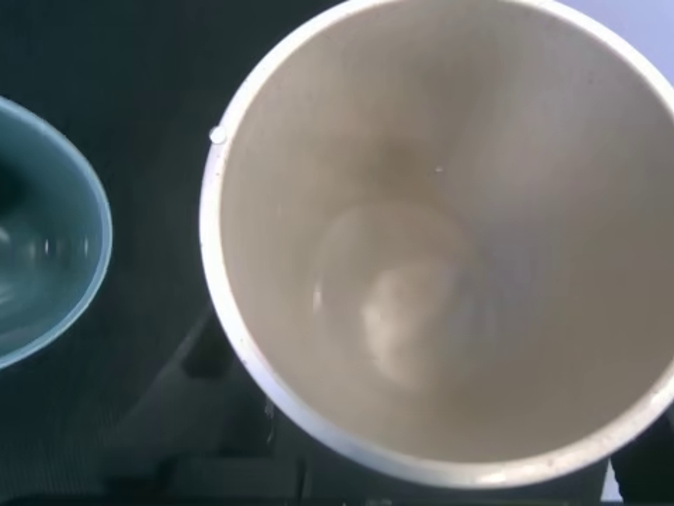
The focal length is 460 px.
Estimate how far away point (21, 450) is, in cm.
19.6
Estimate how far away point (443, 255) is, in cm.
13.8
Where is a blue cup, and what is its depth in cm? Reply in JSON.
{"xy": [32, 225], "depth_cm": 18.7}
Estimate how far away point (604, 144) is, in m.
0.090
